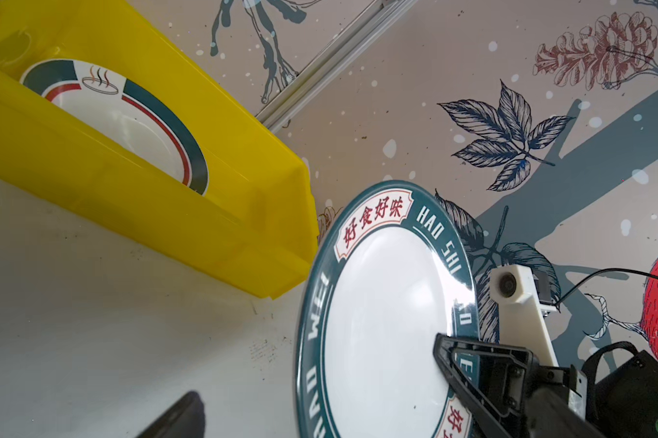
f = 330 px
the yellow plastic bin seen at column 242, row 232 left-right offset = 5.5 in to the left
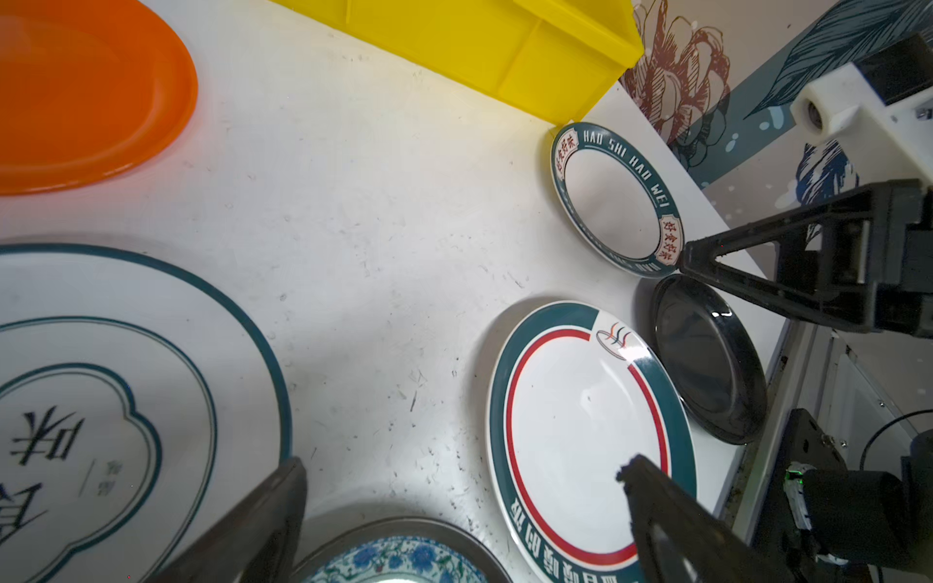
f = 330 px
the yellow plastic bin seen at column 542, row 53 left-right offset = 3.0 in to the right
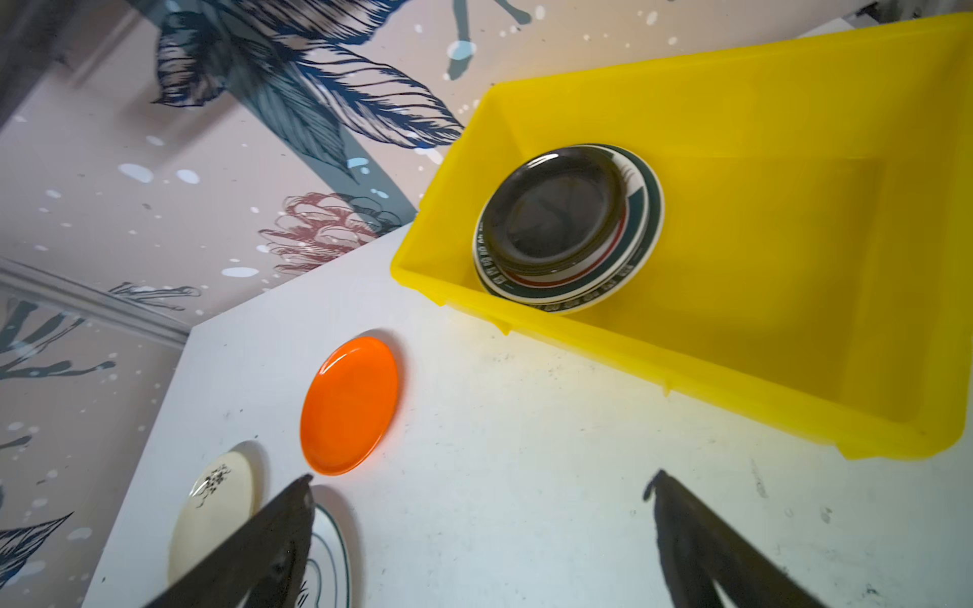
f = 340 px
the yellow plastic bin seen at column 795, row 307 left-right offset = 8.9 in to the right
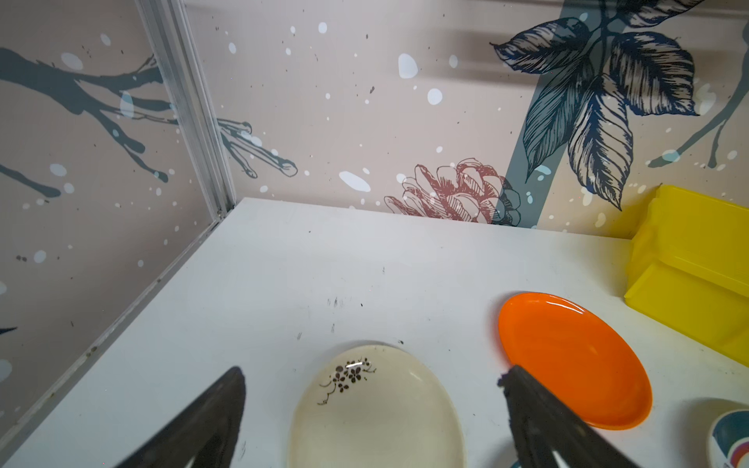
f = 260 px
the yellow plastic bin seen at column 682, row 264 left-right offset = 14.3 in to the right
